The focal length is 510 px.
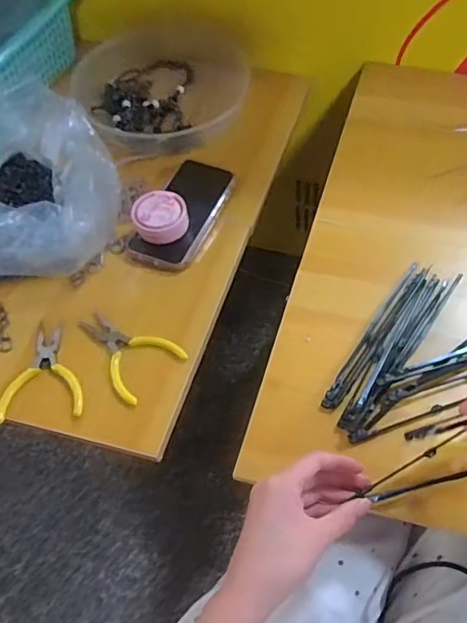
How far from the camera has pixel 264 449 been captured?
0.434m

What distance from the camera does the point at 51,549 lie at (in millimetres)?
912

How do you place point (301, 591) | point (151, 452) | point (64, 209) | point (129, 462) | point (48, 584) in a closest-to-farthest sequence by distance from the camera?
point (301, 591) < point (151, 452) < point (64, 209) < point (48, 584) < point (129, 462)

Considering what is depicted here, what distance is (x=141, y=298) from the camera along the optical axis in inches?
23.15

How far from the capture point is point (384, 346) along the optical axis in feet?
1.545

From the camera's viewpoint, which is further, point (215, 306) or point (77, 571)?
point (77, 571)

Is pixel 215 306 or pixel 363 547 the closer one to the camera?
pixel 363 547

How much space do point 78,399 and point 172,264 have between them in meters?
0.184

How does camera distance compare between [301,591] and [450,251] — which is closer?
[301,591]

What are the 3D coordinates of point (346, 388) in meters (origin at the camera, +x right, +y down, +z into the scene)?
(0.104, 0.071, 0.454)

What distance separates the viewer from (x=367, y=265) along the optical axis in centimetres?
52.6

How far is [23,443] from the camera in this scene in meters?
1.032

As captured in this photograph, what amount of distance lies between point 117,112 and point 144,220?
22.3cm

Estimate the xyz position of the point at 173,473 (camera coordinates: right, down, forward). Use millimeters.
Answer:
(-113, 310, 958)

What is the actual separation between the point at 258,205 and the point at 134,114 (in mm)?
220

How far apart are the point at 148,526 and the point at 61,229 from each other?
59.1cm

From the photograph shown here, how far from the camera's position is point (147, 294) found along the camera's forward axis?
59.0 cm

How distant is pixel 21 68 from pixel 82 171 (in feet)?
0.707

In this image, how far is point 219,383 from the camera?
100.2cm

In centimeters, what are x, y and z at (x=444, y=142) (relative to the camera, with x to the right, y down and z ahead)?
(25.4, -19.8, 61.6)

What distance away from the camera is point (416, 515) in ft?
1.290

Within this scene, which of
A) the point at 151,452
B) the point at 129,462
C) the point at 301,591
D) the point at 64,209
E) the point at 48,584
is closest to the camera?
the point at 301,591

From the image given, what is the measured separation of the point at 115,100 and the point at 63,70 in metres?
0.087
